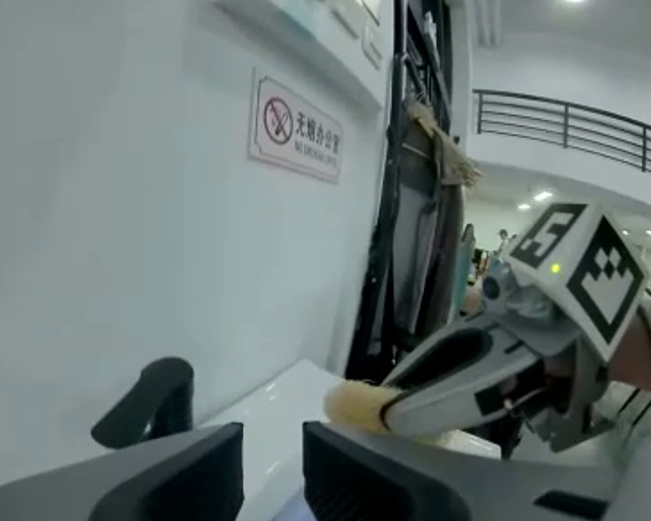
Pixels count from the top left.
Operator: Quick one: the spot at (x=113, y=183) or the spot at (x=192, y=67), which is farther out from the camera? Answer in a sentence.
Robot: In this photo, of the spot at (x=192, y=67) and the spot at (x=113, y=183), the more distant one is the spot at (x=192, y=67).
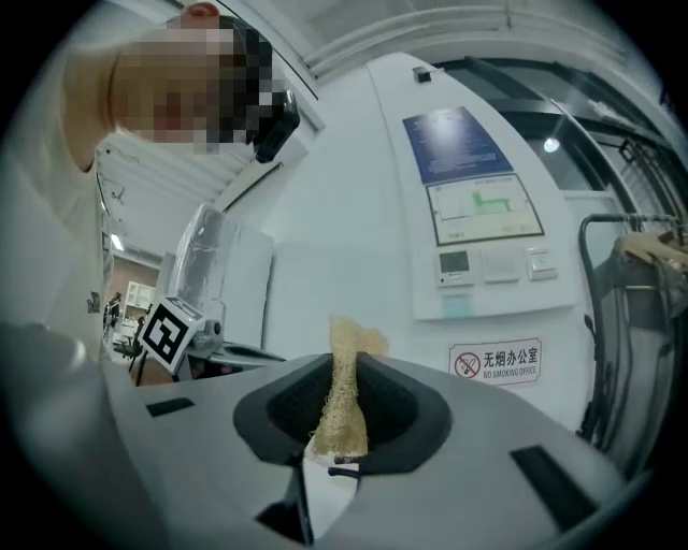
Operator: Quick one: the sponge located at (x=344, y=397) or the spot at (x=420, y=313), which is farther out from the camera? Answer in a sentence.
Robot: In this photo, of the spot at (x=420, y=313) and the sponge located at (x=344, y=397), the more distant one is the spot at (x=420, y=313).
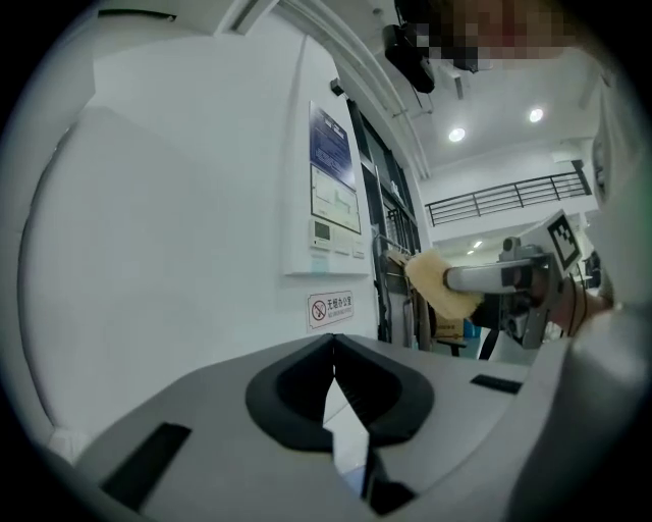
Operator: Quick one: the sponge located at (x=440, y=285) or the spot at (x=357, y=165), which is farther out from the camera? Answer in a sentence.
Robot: In this photo, of the spot at (x=357, y=165) and the sponge located at (x=440, y=285), the more distant one is the spot at (x=357, y=165).
